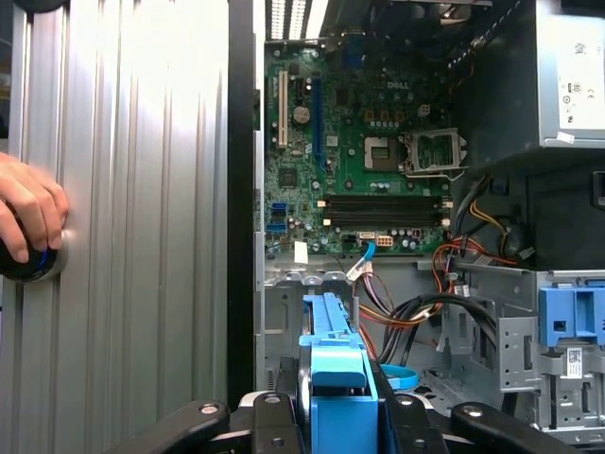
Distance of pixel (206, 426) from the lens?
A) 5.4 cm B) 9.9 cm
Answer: B
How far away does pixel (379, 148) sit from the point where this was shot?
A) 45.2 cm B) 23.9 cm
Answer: A
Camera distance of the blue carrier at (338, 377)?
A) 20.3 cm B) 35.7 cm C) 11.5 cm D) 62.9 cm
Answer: C
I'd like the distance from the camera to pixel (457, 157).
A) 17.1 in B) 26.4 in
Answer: A
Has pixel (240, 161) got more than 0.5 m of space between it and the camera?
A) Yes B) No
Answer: B
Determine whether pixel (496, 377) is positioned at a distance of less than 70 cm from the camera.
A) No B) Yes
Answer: B
